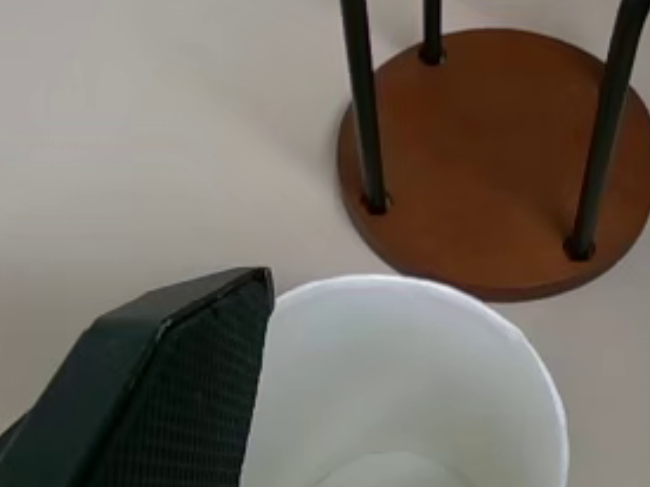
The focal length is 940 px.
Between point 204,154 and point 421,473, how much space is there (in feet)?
0.426

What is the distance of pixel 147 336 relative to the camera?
7.7cm

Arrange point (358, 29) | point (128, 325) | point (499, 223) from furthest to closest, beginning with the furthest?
point (499, 223), point (358, 29), point (128, 325)

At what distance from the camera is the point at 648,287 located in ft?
0.907

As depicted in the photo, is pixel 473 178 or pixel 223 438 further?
pixel 473 178

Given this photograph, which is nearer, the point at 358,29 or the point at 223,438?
the point at 223,438

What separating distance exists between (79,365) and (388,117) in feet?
0.793

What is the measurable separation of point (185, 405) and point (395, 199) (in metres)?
0.217

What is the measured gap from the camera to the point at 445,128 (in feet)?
1.000

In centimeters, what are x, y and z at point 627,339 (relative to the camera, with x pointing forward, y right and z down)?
(26.9, 9.0, 2.9)

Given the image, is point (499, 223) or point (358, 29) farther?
point (499, 223)

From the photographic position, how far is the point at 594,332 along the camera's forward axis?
0.272 metres

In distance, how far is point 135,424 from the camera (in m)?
0.071

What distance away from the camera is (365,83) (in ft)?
0.807

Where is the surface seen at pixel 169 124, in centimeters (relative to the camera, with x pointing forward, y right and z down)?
(32.5, -5.1, -4.0)

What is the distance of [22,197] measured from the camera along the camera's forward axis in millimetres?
316

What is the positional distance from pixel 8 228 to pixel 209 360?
0.790 feet

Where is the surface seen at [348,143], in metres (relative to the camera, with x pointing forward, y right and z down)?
(0.306, 0.008, -0.033)

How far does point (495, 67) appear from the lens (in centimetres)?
31.6

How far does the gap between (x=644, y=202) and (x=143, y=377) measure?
0.240m

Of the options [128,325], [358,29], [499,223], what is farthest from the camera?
[499,223]

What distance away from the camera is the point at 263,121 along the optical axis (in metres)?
0.321

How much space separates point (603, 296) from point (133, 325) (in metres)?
0.221
